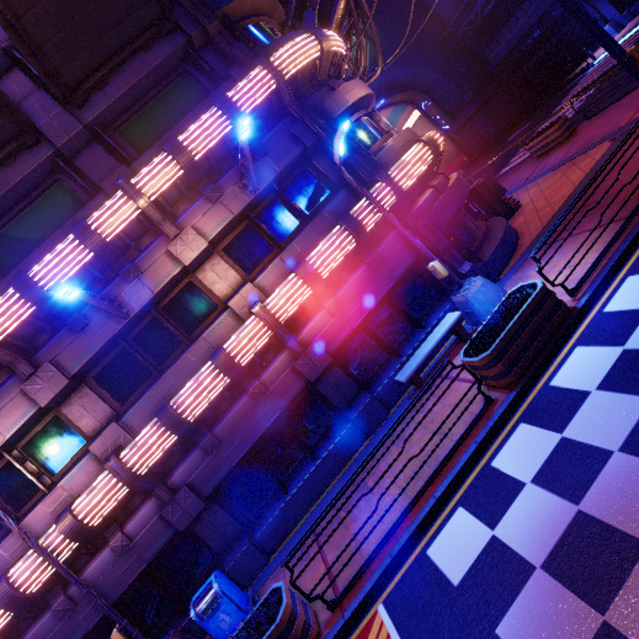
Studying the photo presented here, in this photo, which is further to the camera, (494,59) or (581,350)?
(494,59)

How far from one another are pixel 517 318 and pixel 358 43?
49.3 feet

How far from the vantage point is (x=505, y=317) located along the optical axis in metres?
8.26

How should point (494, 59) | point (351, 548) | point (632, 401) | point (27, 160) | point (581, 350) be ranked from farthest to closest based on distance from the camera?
point (494, 59)
point (27, 160)
point (351, 548)
point (581, 350)
point (632, 401)

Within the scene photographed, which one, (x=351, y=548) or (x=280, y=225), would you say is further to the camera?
(x=280, y=225)

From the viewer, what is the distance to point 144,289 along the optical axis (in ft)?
34.2

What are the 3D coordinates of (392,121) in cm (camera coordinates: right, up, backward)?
(865, 2393, -4658)

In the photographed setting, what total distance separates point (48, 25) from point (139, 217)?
15.2ft

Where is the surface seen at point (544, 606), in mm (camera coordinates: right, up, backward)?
(2559, -3260, -4805)

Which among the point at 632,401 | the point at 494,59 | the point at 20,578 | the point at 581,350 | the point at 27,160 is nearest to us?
the point at 632,401

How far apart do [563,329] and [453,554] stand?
4.65m

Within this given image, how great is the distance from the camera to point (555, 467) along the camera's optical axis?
19.8ft

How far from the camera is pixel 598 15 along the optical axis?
28534 mm

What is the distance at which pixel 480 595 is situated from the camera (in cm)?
552

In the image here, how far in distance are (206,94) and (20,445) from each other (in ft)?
36.9

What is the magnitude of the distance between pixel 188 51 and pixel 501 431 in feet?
42.3

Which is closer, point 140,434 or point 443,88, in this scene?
point 140,434

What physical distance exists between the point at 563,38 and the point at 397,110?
16.3 m

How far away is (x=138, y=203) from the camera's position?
968 centimetres

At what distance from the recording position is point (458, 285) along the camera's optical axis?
11002mm

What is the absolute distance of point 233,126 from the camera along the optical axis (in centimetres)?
1049

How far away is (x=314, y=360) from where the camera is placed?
11.1 metres

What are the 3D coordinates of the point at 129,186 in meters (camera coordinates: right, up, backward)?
(-4.85, 3.41, -9.67)
